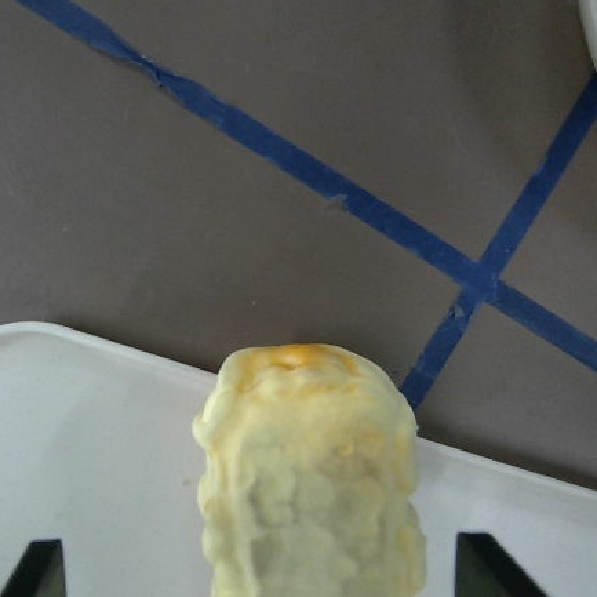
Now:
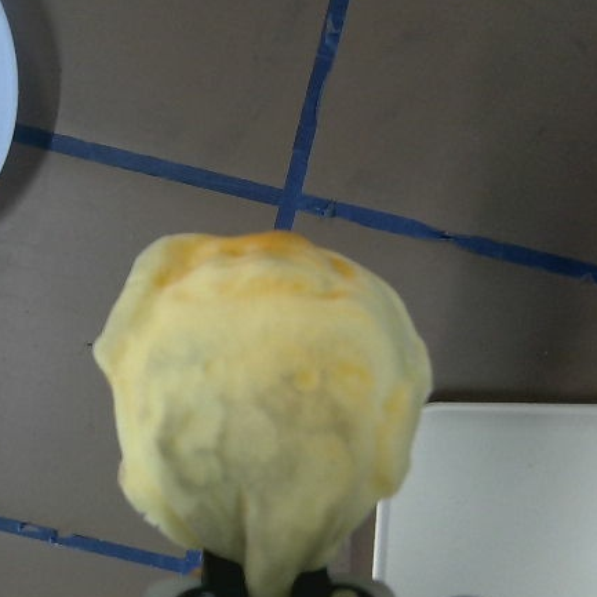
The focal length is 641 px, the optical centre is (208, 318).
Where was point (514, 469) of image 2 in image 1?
[158, 480]
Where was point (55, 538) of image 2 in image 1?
out of view
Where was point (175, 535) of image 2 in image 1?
moved
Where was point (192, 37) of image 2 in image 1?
out of view
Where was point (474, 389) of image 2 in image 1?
[129, 328]
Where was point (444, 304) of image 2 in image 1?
[114, 170]
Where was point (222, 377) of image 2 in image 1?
moved
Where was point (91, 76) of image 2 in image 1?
out of view
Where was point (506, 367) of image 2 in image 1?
[186, 306]
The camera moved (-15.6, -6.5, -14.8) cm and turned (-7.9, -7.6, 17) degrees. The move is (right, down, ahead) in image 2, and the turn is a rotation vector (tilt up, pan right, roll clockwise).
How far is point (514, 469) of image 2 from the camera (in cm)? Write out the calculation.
Same point in image 1: (158, 480)
Lens distortion: small
Without the rotation = (158, 480) rotated by (7.9, 7.6, -17) degrees = (278, 385)
Disparity in x = 278 - 514 = -236 px
Pixels from centre = 278 - 208 = 70 px
Depth = (focal length * move right - pixels from centre * move ahead) / disparity = (641 * (-15.6) - 70 * (-14.8)) / (-236) = (-9999.6 - (-1036)) / (-236) = -8963.6 / (-236) = 38.0 cm
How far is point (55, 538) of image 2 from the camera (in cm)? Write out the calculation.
Same point in image 1: out of view, so can't triangulate
Depth ≈ 40.2 cm
